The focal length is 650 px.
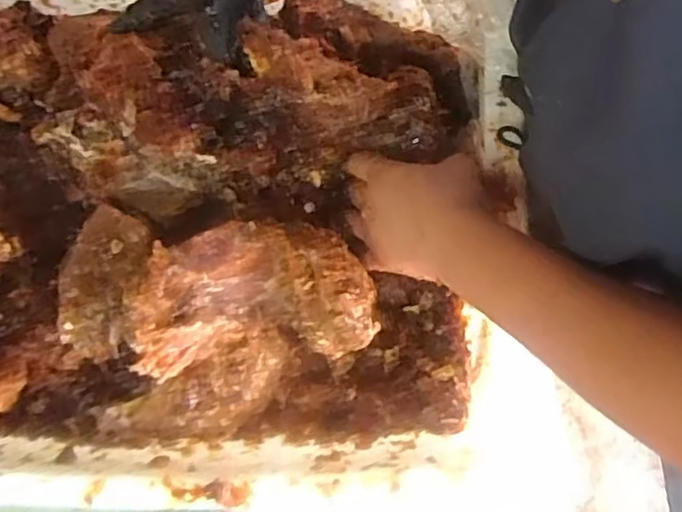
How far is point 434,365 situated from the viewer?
585 mm

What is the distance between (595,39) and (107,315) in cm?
45.4

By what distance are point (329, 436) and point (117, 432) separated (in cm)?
18.1

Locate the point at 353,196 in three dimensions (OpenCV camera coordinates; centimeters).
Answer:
(1.3, -5.3, 55.1)

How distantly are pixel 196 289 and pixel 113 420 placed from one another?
0.546ft

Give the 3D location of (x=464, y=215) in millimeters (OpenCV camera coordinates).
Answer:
(87, -29, 442)

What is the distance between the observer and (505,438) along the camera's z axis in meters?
1.593

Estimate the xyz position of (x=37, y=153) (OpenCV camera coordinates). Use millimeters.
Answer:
(-289, -103, 651)

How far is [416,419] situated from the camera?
22.50 inches

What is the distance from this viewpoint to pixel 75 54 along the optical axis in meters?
0.592

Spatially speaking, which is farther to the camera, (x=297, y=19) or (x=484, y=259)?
(x=297, y=19)

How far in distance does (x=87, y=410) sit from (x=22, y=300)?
11.5 cm

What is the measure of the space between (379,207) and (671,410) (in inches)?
9.69

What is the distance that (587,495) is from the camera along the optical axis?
4.870 ft

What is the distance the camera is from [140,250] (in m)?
0.564

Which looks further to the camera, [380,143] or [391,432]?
[391,432]

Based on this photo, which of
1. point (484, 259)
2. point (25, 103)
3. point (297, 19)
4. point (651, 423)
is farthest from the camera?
point (25, 103)

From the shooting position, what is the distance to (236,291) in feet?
1.776

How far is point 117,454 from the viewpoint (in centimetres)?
58.1

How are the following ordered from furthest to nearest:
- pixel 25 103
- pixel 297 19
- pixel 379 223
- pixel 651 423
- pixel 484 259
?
pixel 25 103, pixel 297 19, pixel 379 223, pixel 484 259, pixel 651 423

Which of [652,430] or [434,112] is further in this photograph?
[434,112]

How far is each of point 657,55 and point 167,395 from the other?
45.3cm

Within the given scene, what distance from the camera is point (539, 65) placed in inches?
12.95
